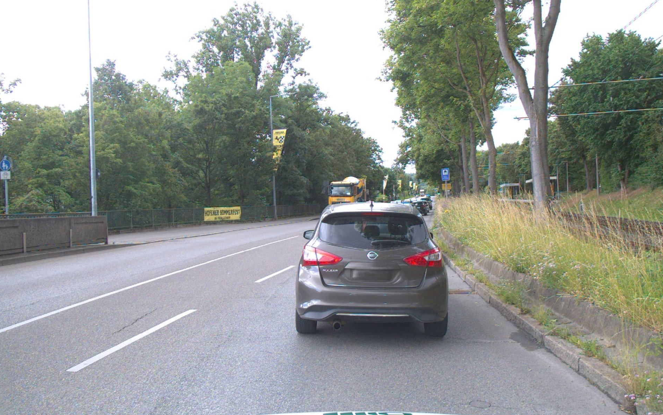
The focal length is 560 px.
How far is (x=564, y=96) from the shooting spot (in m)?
54.9

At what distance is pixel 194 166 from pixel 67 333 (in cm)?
3780

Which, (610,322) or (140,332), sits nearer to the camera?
(610,322)

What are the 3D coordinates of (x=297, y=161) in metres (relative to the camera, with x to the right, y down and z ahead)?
(-3.50, -4.45, 57.13)

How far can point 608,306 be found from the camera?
18.0 feet

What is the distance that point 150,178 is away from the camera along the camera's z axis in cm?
3525

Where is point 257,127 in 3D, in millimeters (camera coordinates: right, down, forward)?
(-5944, -6135, 45270)

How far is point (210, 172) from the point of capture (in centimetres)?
4536

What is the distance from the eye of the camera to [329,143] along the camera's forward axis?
6977 centimetres

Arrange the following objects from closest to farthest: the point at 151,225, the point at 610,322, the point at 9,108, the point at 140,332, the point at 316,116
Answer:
the point at 610,322
the point at 140,332
the point at 9,108
the point at 151,225
the point at 316,116

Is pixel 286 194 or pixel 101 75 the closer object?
pixel 101 75

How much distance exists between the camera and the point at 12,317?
300 inches

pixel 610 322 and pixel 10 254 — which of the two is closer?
pixel 610 322

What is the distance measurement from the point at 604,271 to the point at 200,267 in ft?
31.7

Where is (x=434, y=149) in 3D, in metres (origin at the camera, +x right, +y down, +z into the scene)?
(8.69, -4.63, 47.14)

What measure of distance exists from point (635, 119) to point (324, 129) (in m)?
35.5

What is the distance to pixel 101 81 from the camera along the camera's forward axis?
3707 cm

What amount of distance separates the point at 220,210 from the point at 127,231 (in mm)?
10569

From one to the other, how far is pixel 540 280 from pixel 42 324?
6634mm

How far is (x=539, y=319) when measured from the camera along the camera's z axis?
22.0 ft

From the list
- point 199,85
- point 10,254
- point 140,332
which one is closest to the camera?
point 140,332

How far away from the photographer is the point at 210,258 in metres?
15.7

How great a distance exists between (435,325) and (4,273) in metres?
10.2
